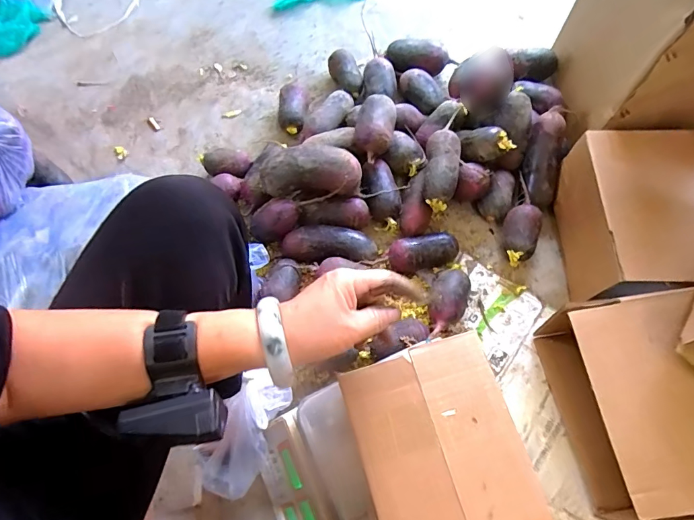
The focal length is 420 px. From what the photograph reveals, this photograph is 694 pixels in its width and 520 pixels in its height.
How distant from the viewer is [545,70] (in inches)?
33.24

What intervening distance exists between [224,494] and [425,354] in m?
0.40

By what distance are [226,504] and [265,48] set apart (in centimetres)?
95.5

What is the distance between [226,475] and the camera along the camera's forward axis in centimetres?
59.5

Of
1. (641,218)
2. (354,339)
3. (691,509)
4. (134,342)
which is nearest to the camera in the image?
(134,342)

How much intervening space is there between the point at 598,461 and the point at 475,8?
979 millimetres

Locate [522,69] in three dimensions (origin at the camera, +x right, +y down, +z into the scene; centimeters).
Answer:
(35.0, -38.1, 83.5)

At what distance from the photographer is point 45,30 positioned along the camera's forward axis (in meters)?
1.12

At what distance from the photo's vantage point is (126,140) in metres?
0.92

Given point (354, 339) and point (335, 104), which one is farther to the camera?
point (335, 104)

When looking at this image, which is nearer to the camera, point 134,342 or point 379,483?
point 134,342

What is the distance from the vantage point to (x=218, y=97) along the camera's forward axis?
96.8cm

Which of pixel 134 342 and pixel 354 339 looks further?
pixel 354 339

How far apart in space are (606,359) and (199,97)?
0.93m

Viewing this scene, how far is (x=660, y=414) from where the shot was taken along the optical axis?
51.9 cm

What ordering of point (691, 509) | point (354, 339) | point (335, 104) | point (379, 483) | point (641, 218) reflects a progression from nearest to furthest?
point (354, 339)
point (379, 483)
point (691, 509)
point (641, 218)
point (335, 104)

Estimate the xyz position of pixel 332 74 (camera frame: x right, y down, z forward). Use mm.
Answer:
(-31, -399, 897)

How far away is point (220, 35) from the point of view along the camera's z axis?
3.363ft

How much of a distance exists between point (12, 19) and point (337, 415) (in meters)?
1.31

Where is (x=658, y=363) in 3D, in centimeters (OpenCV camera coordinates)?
(40.0, 13.3, 53.8)

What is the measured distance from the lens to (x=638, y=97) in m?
0.62

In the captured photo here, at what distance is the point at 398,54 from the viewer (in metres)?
0.85

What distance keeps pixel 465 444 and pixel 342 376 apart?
12.7 cm
